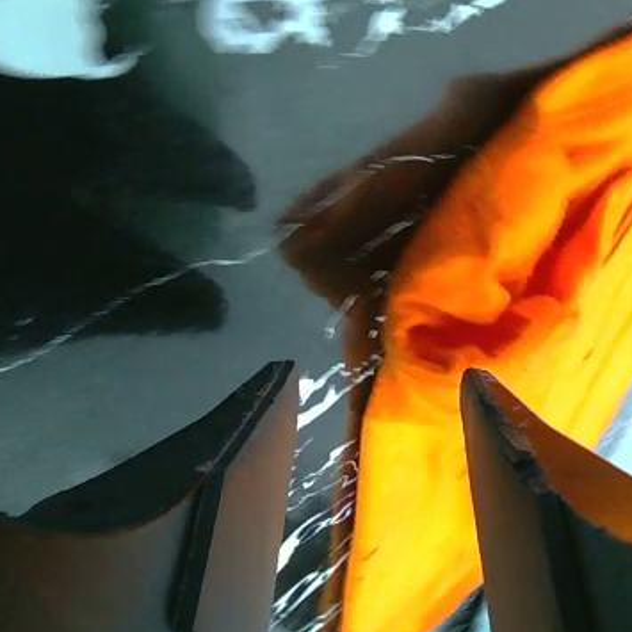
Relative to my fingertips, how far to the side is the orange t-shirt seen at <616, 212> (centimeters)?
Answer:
7.5 right
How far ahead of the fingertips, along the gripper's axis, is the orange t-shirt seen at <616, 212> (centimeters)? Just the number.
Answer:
8.2
